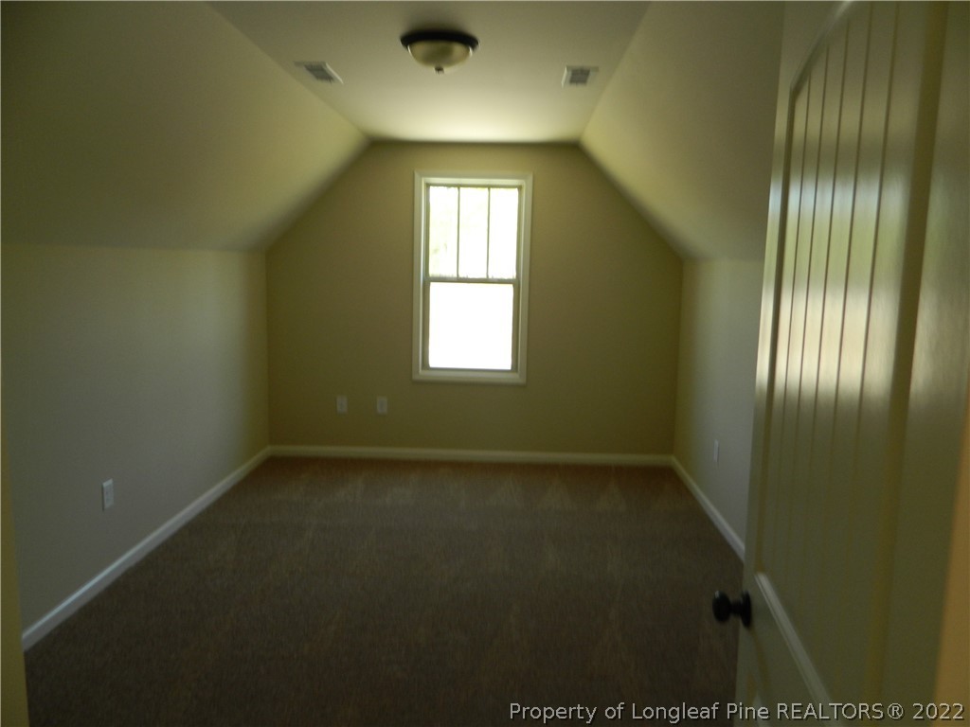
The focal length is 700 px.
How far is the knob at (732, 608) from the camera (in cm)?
128.6
